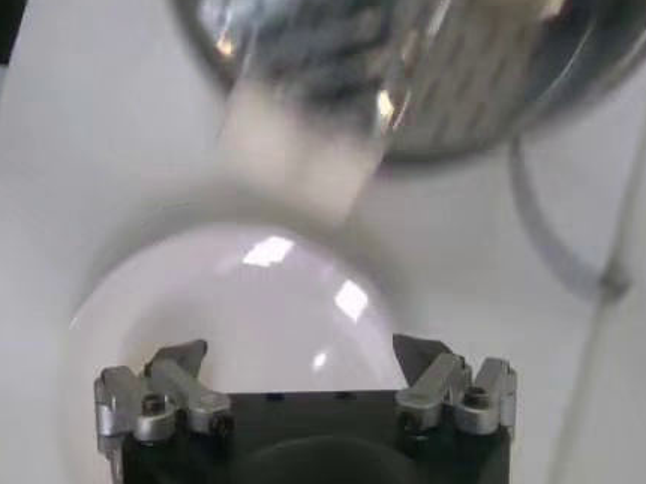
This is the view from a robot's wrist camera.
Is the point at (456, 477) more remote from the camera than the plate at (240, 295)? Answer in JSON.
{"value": false}
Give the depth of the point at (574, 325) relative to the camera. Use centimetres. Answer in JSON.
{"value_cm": 49.5}
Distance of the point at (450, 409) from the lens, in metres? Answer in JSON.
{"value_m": 0.159}
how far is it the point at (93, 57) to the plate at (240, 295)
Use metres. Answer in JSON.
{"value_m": 0.255}
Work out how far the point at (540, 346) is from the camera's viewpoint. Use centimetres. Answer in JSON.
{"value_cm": 49.0}
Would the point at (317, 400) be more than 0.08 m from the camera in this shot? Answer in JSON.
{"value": true}
